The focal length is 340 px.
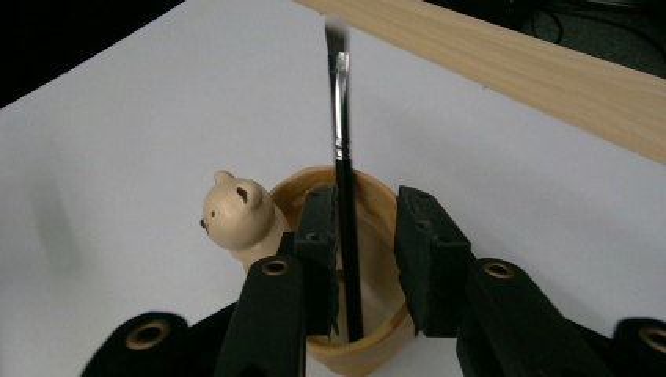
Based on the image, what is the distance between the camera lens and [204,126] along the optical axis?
0.299m

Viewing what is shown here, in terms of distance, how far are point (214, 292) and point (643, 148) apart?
30.0 centimetres

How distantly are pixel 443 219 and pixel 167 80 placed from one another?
1.168 ft

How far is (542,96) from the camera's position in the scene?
273 mm

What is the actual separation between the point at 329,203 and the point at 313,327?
3.3 centimetres

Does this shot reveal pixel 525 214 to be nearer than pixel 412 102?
Yes

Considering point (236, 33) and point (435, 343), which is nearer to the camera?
point (435, 343)

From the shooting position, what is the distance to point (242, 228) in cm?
11.8

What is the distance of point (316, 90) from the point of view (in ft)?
0.955

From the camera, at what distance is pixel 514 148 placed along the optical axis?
0.735ft

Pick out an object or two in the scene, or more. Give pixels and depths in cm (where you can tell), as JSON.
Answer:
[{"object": "paintbrush", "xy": [343, 156], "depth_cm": 12.6}, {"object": "cup", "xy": [377, 204]}]

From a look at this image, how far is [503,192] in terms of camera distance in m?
0.207

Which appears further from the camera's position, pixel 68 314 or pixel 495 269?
pixel 68 314

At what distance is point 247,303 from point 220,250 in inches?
6.96

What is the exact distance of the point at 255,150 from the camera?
0.882ft

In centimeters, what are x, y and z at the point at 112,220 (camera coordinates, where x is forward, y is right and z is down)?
(26.3, -17.0, 2.4)

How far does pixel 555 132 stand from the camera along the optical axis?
22.5 centimetres

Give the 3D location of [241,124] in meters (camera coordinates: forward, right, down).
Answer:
(0.289, -0.077, -0.055)
